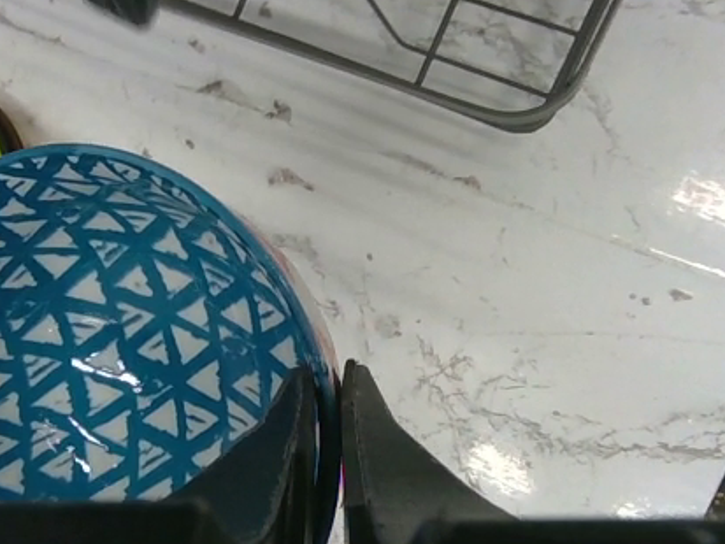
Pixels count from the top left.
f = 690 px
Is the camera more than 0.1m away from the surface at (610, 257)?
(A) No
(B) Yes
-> B
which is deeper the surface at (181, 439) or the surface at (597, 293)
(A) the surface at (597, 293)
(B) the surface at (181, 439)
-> A
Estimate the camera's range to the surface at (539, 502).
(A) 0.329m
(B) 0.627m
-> A
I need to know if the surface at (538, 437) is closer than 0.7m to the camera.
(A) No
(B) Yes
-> B
